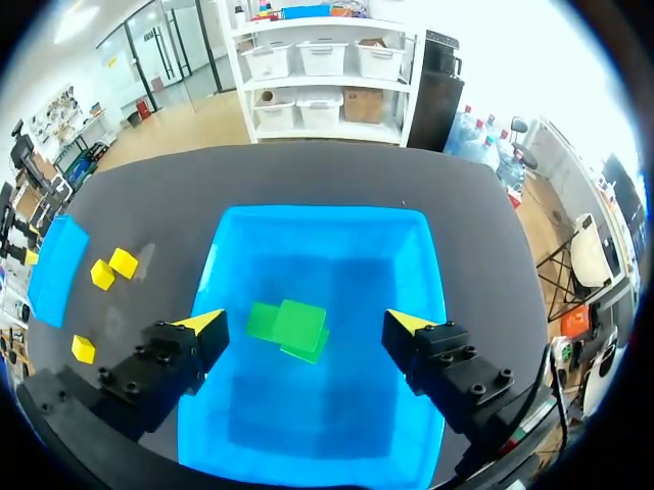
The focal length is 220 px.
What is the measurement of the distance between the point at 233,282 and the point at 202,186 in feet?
0.663

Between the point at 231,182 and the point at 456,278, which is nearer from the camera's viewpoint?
the point at 456,278

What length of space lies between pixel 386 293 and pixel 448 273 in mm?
81

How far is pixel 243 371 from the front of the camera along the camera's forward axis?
0.163 meters

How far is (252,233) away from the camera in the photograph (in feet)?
0.620

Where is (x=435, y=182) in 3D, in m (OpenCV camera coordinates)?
(0.181, -0.084, 0.279)

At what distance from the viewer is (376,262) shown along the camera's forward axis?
21.0 cm

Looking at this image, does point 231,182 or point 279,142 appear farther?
point 279,142

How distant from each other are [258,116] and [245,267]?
4.909 feet

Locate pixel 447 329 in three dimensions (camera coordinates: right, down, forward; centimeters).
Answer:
(6.1, 4.2, 8.0)

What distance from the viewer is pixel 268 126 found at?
1360 mm

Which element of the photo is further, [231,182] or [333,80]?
[333,80]

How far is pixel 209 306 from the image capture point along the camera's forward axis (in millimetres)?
142

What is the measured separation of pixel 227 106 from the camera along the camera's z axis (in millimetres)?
2143

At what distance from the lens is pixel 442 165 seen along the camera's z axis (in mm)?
300

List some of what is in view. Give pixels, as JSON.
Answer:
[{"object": "green cubes", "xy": [292, 330]}]

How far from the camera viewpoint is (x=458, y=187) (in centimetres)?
27.3

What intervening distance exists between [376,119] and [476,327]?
1521 mm
